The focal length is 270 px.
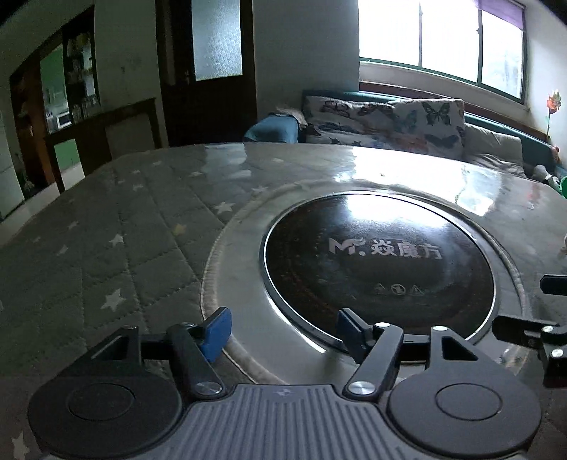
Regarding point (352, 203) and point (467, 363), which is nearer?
point (467, 363)

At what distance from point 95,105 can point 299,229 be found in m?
2.83

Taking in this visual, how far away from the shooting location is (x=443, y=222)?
0.913 ft

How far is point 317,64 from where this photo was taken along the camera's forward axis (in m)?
1.59

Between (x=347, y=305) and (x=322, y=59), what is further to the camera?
(x=322, y=59)

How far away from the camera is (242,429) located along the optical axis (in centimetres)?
4.9

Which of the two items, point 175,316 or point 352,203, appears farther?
point 352,203

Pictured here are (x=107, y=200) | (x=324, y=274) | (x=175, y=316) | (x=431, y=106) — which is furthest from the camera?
(x=431, y=106)

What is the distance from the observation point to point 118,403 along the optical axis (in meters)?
0.05

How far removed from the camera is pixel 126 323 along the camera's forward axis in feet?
0.55

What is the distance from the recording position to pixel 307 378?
14.2 cm

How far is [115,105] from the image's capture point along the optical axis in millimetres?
1933

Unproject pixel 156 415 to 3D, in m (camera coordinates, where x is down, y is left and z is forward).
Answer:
(0.040, 0.031, 0.048)

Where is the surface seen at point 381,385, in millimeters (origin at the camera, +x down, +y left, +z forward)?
(38, -27, 63)

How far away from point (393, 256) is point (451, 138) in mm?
1792

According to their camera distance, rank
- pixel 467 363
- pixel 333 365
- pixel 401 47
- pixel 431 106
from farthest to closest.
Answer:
1. pixel 401 47
2. pixel 431 106
3. pixel 333 365
4. pixel 467 363

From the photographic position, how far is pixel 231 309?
7.33 inches

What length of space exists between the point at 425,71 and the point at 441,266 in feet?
9.21

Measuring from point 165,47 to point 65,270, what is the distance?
2.39 meters

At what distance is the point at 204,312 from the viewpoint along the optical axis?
178mm

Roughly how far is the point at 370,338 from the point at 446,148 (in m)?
1.90

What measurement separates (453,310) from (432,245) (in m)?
0.09

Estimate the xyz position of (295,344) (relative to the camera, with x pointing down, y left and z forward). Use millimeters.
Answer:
(62, -6, 162)
